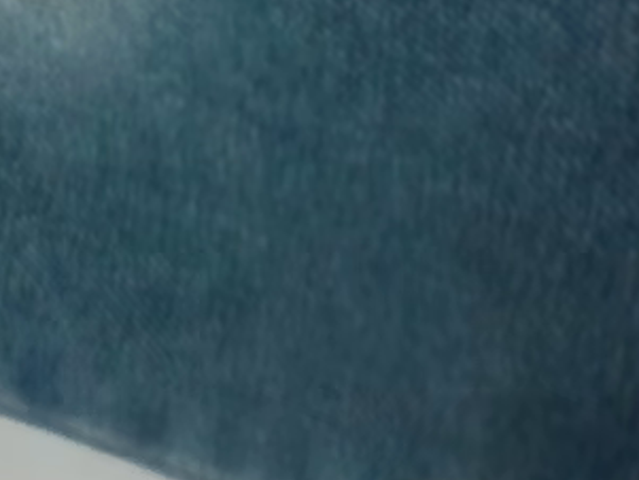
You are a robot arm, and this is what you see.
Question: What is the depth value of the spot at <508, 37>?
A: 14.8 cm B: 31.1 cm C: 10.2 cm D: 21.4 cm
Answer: A

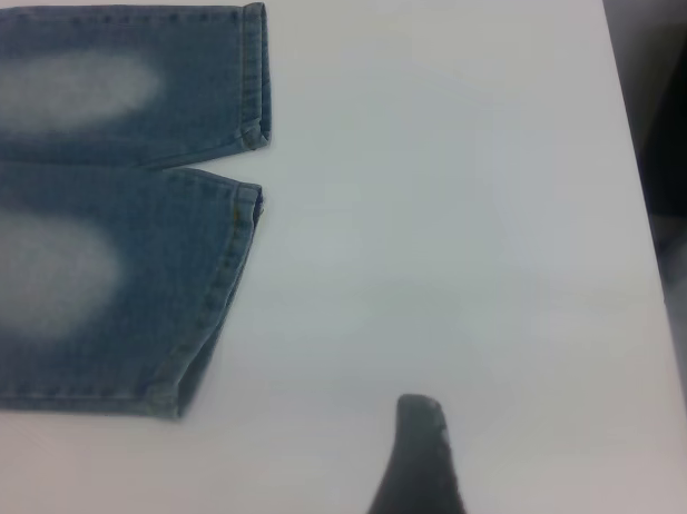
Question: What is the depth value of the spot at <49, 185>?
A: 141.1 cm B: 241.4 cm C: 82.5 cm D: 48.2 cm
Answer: D

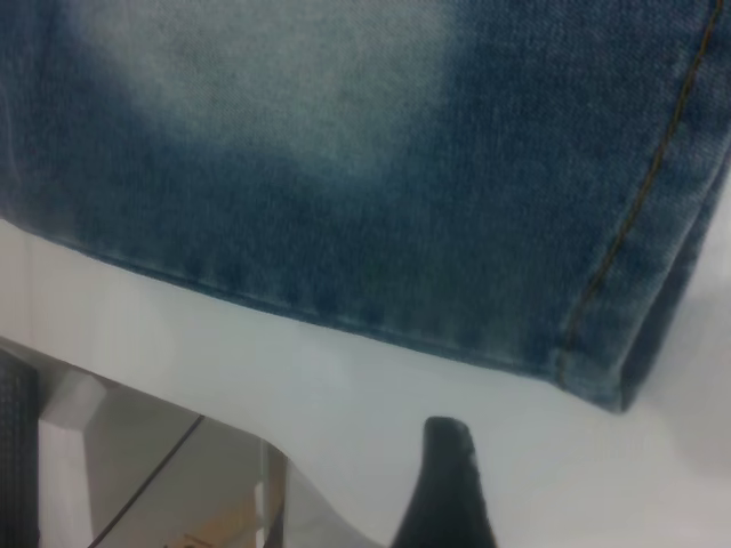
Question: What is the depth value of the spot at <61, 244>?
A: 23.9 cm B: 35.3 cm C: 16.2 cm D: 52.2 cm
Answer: B

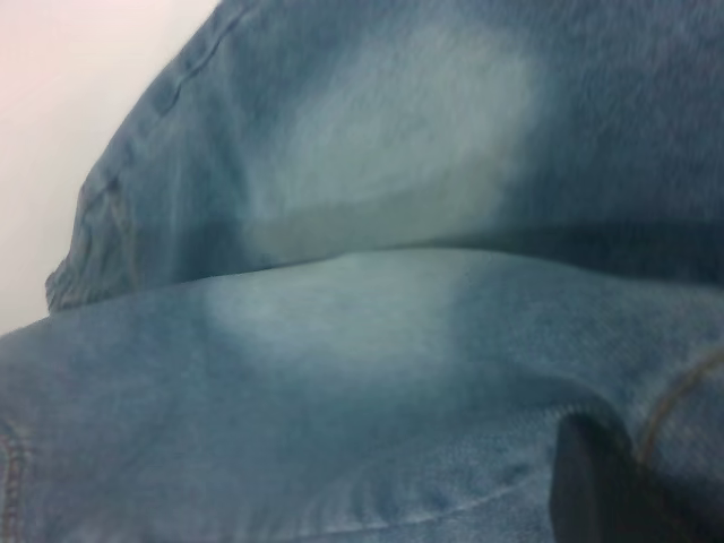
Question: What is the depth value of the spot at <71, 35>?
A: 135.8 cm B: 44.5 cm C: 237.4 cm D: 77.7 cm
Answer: B

